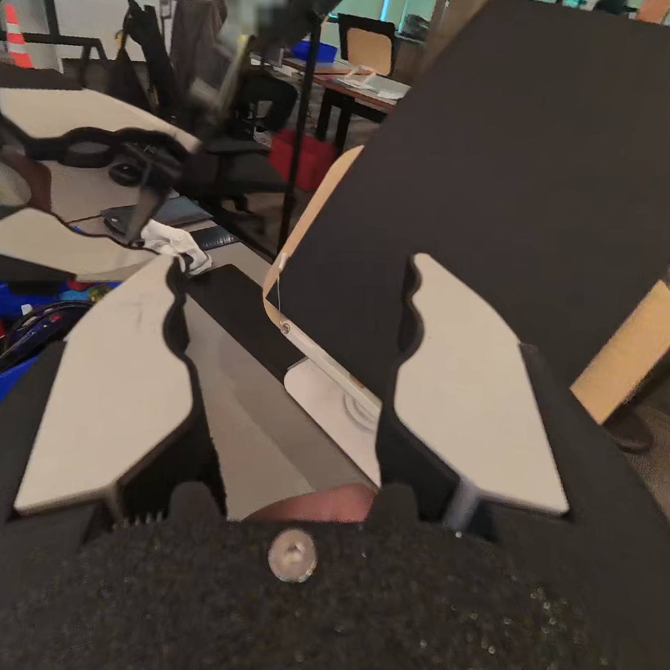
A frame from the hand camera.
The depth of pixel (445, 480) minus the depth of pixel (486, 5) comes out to -34 centimetres.
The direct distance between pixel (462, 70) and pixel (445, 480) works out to 46 centimetres.
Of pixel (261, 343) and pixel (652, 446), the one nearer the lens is pixel (261, 343).
